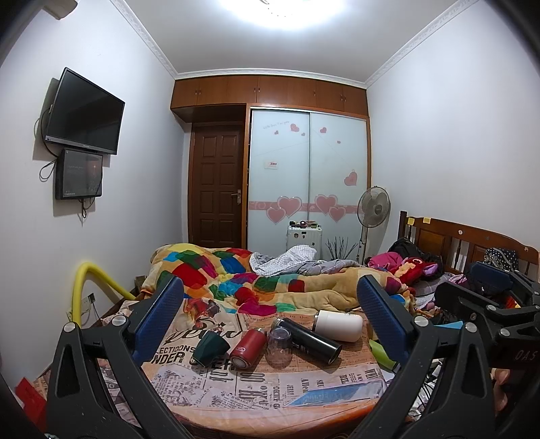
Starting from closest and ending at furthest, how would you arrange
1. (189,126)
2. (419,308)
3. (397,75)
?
(419,308)
(397,75)
(189,126)

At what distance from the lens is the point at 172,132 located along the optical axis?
2376 mm

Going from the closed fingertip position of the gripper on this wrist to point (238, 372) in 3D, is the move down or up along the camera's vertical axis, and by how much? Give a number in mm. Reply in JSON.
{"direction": "down", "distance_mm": 339}

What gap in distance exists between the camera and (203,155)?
2.893m

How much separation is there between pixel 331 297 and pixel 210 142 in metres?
2.765

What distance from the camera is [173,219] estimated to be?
2669 millimetres

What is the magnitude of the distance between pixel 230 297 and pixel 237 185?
7.232ft

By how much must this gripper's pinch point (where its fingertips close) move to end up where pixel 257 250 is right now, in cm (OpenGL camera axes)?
(-15.3, -35.5, -232.2)

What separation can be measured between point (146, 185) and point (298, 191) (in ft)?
5.563

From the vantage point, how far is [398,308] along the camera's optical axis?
73 millimetres

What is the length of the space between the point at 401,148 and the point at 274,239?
1.738m

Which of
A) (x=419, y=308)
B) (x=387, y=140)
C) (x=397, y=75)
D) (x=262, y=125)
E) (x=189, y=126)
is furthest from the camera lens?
(x=189, y=126)

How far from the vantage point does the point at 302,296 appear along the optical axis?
35.57 inches

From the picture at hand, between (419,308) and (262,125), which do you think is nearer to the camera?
(419,308)

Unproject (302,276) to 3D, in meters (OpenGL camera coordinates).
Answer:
(0.171, -0.303, -1.040)

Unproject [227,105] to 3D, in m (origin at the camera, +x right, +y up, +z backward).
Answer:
(-0.510, 1.358, -2.231)

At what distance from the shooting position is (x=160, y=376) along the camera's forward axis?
0.350 meters

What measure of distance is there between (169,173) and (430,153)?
2.874m

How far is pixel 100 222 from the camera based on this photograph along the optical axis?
115.0 cm

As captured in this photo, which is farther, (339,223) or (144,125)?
(339,223)

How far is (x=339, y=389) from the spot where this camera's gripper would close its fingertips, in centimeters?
43.5

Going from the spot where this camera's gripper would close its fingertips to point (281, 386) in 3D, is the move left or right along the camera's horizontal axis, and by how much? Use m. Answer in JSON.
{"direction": "right", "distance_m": 0.028}

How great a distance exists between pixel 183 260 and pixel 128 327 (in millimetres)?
1034

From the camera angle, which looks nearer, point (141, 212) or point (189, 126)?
point (141, 212)

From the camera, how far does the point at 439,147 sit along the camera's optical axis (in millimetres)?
1119

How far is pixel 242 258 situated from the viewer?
1.302 m

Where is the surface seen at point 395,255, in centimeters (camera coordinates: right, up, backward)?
(99.2, -29.9, -140.8)
